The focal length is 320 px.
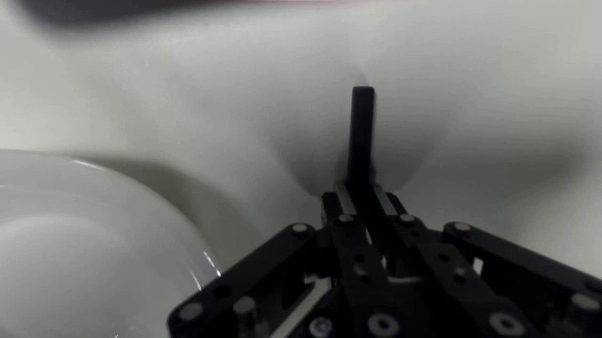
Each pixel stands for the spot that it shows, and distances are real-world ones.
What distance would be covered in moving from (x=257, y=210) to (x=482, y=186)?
0.118 m

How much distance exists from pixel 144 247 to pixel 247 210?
6.1 centimetres

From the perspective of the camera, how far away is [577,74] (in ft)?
0.481

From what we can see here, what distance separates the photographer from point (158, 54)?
142 millimetres

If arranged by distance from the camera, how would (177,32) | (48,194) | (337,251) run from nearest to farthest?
(337,251)
(177,32)
(48,194)

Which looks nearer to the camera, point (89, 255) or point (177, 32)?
point (177, 32)

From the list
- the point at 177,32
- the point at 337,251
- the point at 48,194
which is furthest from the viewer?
the point at 48,194

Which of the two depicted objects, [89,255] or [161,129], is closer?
[161,129]

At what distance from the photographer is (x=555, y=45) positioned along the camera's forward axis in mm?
142

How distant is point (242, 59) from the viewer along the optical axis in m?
0.143

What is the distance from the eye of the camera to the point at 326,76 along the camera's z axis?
0.146m

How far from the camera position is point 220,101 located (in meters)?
0.150

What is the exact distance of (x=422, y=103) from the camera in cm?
15.1

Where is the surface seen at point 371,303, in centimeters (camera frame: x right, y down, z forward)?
(1.8, 3.2, 7.6)

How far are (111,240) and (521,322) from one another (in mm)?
183

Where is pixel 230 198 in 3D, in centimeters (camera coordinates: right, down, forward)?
(-3.5, 1.6, 16.9)

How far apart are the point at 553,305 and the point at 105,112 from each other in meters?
0.187

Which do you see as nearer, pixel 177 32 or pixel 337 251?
pixel 337 251

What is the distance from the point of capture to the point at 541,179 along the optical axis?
0.166 m

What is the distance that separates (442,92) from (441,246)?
0.080 m

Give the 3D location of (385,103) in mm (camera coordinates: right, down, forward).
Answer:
(42, -30, 151)

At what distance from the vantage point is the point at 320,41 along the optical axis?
0.462ft

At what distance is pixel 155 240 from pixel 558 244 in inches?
8.74
